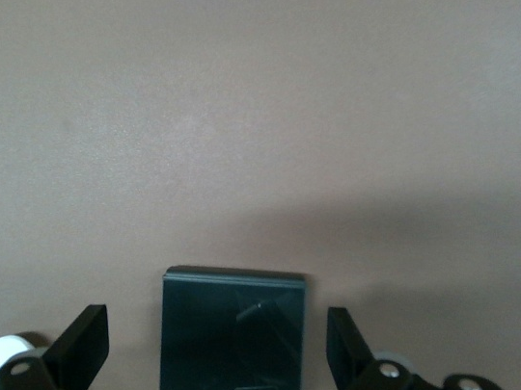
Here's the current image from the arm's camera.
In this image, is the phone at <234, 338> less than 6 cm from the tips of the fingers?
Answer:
Yes.
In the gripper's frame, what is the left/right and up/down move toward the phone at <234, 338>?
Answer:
Right: 0.6 cm; down: 2.4 cm.
